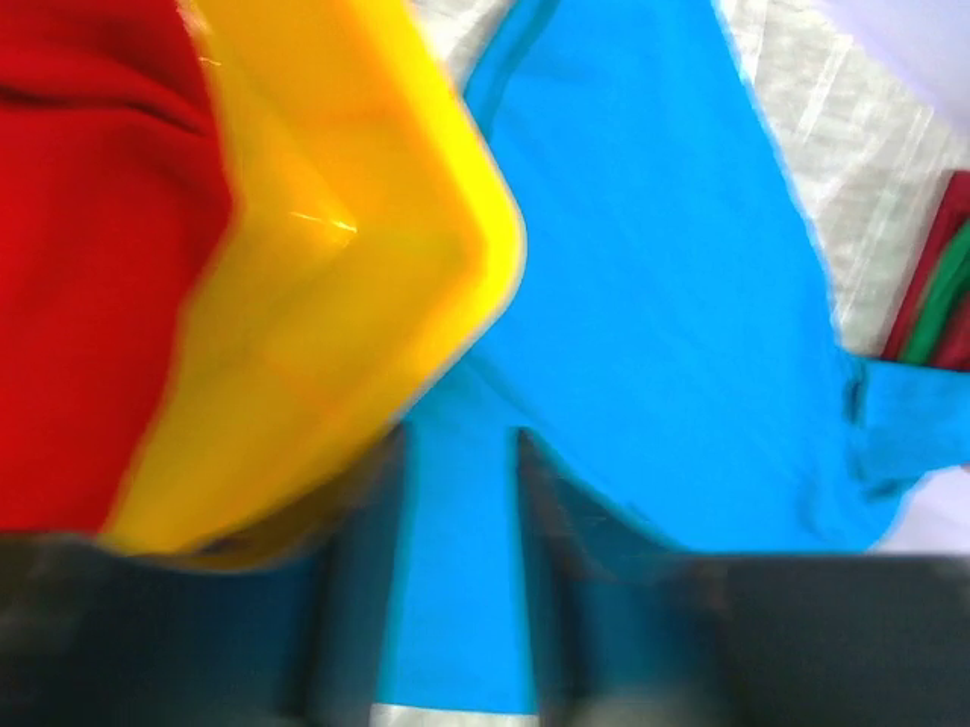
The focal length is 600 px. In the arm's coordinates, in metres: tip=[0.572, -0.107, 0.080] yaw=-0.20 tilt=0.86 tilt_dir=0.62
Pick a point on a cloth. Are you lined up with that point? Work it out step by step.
Cloth: pixel (112, 193)
Where the gripper would land if it went straight down: (351, 378)
Offset right in the picture ~ -0.064 m
Offset up in the picture ~ 0.058 m
Picture right, in the arm's axes = (cos(yaw), sin(yaw)) = (cos(-0.20), sin(-0.20)) = (0.980, -0.199)
Picture up, in the arm's axes = (-sin(yaw), cos(yaw)) = (0.199, 0.980)
Move = offset right * picture right + offset up * picture up = -0.064 * (0.980, -0.199) + 0.058 * (0.199, 0.980) = (-0.051, 0.070) m
New position = tip + move = (0.572, -0.107) + (-0.051, 0.070) = (0.521, -0.037) m
Distance to move = sqrt((-0.051)**2 + 0.070**2) = 0.087 m
Lined up (within 0.02 m)? 0.087 >= 0.02, so no
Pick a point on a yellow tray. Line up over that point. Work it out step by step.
Yellow tray: pixel (372, 253)
Where the gripper would land if it went straight down: (351, 378)
Offset right in the picture ~ 0.001 m
Offset up in the picture ~ 0.041 m
Picture right, in the arm's axes = (cos(yaw), sin(yaw)) = (cos(-0.20), sin(-0.20)) = (0.980, -0.199)
Picture up, in the arm's axes = (-sin(yaw), cos(yaw)) = (0.199, 0.980)
Move = offset right * picture right + offset up * picture up = 0.001 * (0.980, -0.199) + 0.041 * (0.199, 0.980) = (0.009, 0.040) m
New position = tip + move = (0.572, -0.107) + (0.009, 0.040) = (0.581, -0.067) m
Distance to move = sqrt(0.009**2 + 0.040**2) = 0.041 m
Lined up before moving (within 0.02 m)? 0.041 >= 0.02, so no
